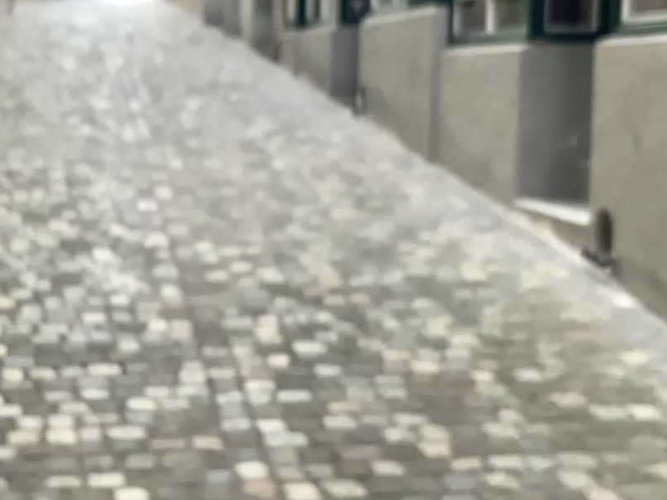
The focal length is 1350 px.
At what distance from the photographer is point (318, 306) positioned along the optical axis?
4731 mm

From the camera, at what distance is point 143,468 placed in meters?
3.40

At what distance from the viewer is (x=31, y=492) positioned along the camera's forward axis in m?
3.21

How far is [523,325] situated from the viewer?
462cm

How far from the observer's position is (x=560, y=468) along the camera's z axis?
140 inches

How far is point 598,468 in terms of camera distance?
356 cm

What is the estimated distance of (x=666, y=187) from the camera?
187 inches
